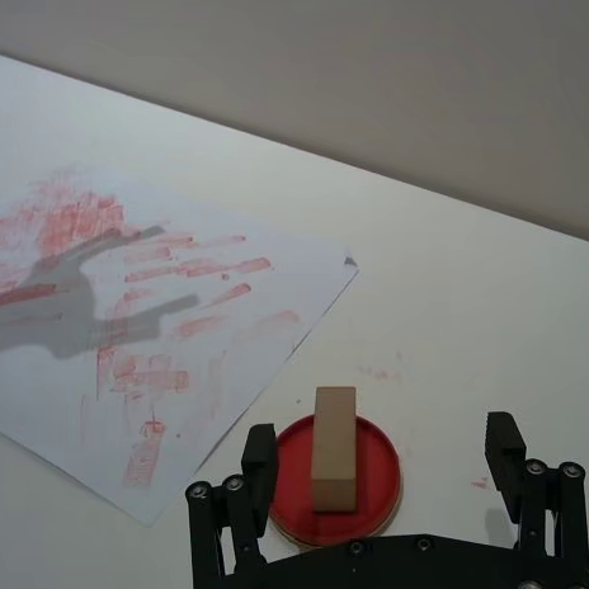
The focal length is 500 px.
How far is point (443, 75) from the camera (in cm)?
35.4
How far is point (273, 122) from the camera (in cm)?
46.3
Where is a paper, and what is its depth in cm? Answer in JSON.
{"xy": [52, 298], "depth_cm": 32.3}
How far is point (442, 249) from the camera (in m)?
0.357
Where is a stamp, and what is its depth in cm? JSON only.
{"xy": [334, 447], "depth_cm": 21.2}
